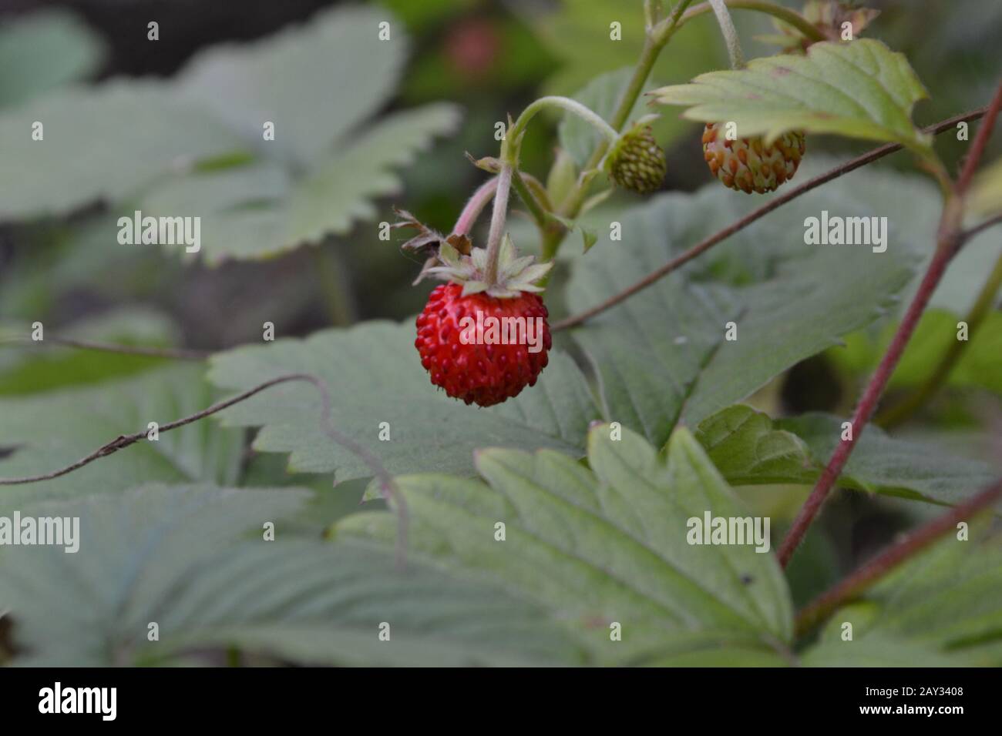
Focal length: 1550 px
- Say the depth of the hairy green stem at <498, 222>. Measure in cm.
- about 13.7 cm
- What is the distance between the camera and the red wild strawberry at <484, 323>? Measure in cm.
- about 13.9 cm
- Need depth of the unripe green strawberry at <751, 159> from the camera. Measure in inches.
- about 5.5 in
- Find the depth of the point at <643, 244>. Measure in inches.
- about 7.3 in
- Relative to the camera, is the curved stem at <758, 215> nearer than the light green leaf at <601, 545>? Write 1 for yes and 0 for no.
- 0
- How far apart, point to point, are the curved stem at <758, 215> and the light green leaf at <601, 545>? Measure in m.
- about 0.043 m
